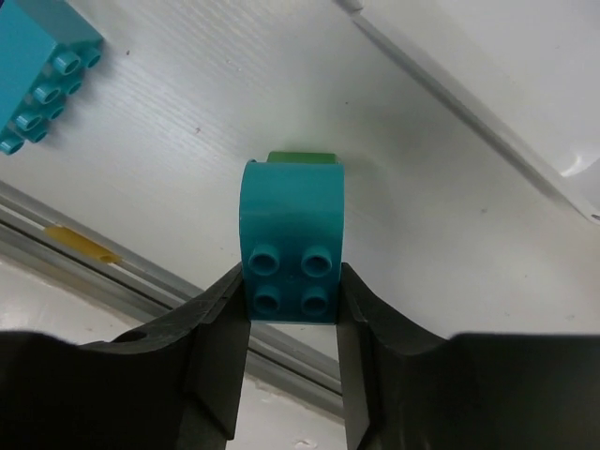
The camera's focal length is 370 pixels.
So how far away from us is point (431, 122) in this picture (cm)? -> 16.7 cm
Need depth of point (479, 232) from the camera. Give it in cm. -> 19.5 cm
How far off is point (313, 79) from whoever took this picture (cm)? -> 16.0 cm
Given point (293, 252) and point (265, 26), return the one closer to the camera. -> point (293, 252)
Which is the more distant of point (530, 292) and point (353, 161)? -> point (530, 292)
